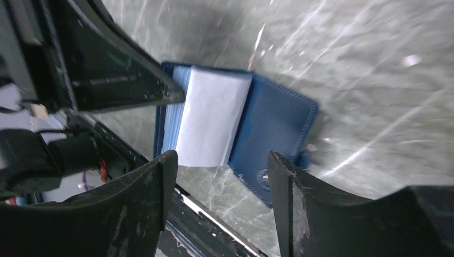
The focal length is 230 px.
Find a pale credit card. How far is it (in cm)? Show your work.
Pixel: (209, 118)
Edges: (182, 114), (238, 125)
Span in pixels = sqrt((238 - 182)^2 + (125 - 114)^2) = 57 px
Physical span: about 5.5 cm
Distance = focal length * physical span / span in pixels = 230 * 5.5 / 57 = 22.2 cm
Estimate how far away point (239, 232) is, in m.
0.268
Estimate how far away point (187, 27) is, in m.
0.257
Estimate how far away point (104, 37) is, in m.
0.154
